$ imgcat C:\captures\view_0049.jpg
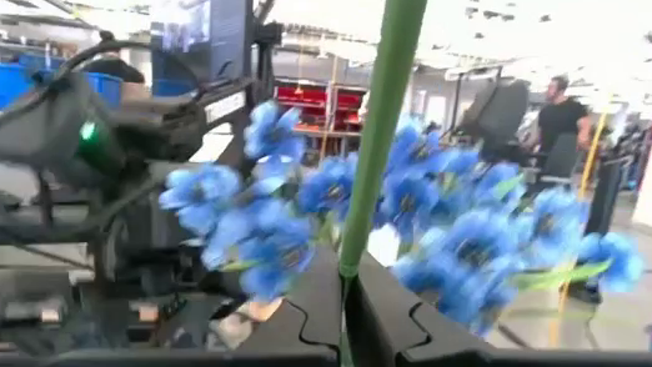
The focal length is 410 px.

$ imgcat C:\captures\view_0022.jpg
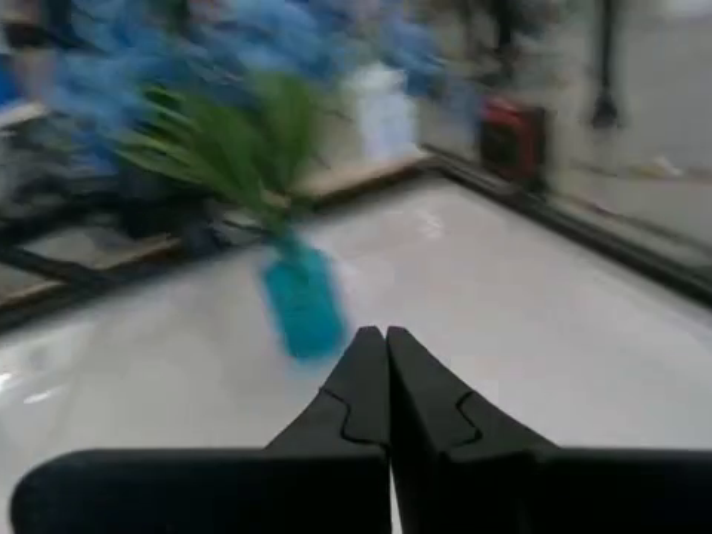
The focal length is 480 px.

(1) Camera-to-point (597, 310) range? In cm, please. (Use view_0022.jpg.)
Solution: 42 centimeters
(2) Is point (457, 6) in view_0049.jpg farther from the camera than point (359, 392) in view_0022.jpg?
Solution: yes
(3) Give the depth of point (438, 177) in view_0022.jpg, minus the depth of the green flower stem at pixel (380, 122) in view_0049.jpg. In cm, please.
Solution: 67 centimeters
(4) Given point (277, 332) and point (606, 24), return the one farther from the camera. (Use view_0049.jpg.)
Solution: point (606, 24)
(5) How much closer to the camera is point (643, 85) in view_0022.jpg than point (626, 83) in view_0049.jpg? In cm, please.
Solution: 87 centimeters
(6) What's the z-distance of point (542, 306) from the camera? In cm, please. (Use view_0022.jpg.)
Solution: 44 centimeters
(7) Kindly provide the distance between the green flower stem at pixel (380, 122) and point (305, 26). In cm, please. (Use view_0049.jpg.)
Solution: 490 centimeters
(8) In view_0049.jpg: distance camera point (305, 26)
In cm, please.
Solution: 463 centimeters
